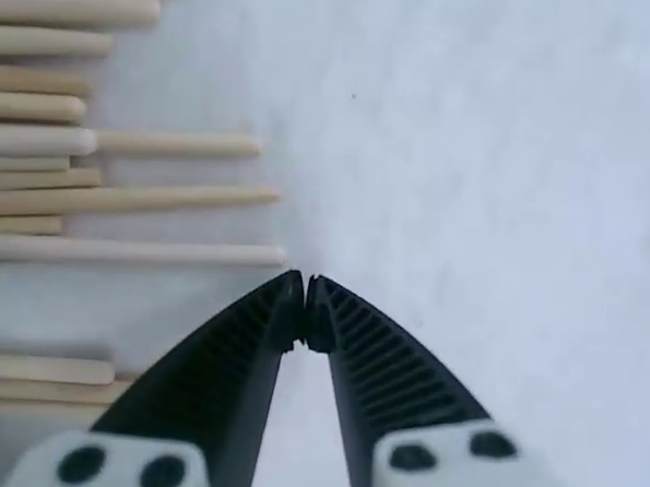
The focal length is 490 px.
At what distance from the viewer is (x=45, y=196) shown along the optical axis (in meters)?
0.12

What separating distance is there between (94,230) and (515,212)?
4.39 inches

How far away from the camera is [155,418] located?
8.4cm

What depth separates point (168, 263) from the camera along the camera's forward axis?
12.7 cm

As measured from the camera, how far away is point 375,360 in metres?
0.10

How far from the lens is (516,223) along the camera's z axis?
0.14 meters

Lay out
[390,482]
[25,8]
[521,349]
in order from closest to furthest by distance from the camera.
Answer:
[390,482] < [25,8] < [521,349]

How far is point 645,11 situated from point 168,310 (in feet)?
0.49

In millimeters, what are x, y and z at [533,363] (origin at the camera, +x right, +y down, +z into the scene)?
(62, 36, 150)

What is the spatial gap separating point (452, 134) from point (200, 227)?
7.1 centimetres

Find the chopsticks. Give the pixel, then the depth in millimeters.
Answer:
(118,200), 120 millimeters

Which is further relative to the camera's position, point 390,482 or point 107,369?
point 107,369

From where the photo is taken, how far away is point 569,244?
0.471 ft

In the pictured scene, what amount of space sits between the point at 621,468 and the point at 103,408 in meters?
0.16

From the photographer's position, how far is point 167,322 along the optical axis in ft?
0.43

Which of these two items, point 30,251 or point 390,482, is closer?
point 390,482

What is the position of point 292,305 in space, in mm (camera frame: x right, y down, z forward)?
(-8, 15, 121)

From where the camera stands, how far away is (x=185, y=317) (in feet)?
0.43
